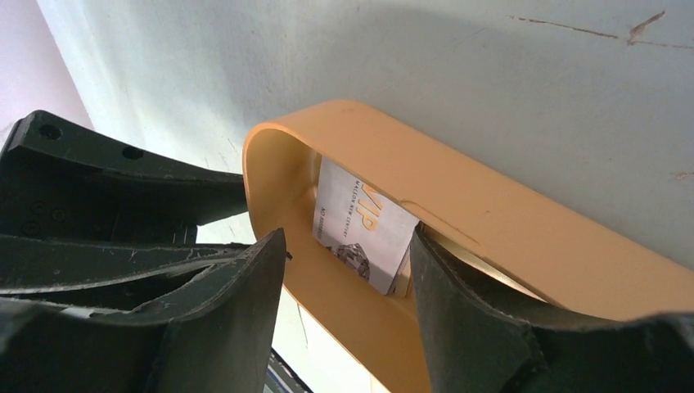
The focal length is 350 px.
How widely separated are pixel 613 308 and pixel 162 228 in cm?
20.6

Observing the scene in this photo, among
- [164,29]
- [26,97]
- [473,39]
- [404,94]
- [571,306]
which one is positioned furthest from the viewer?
[26,97]

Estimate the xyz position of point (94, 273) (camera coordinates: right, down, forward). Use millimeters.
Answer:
(-106, 32, 145)

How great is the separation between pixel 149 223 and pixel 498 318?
0.192m

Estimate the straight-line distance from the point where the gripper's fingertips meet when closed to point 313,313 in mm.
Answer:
56

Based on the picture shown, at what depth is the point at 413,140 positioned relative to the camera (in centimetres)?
12.5

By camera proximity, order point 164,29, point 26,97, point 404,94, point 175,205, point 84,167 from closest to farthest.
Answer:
point 404,94 < point 84,167 < point 175,205 < point 164,29 < point 26,97

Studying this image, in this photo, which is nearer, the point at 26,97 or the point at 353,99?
the point at 353,99

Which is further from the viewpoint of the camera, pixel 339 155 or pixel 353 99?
pixel 353 99

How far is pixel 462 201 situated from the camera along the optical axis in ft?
0.325

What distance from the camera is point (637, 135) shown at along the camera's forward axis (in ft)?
0.291

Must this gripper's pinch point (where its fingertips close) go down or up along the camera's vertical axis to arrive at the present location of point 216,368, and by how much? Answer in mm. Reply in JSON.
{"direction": "down", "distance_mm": 18}

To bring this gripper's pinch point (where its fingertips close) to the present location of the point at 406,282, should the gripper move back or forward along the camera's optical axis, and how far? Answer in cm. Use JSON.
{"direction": "forward", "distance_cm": 2.0}

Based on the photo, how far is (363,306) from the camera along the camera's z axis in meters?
0.182

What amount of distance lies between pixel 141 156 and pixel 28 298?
7.4 centimetres

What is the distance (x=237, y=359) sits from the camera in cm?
8.5

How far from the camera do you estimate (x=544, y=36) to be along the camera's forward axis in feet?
0.307

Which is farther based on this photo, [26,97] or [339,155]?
[26,97]

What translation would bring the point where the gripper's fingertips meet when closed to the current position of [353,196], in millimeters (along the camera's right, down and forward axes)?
(3, -17, 12)

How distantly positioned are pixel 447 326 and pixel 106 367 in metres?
0.075

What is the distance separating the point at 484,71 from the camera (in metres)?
0.109

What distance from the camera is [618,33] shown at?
0.272 ft

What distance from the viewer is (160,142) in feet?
1.271

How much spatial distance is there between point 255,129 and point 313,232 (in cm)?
7.8

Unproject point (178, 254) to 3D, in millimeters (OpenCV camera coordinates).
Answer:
(-77, 26, 158)

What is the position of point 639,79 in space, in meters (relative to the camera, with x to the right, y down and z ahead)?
(0.069, -0.028, 0.084)

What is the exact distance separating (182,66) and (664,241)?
0.959ft
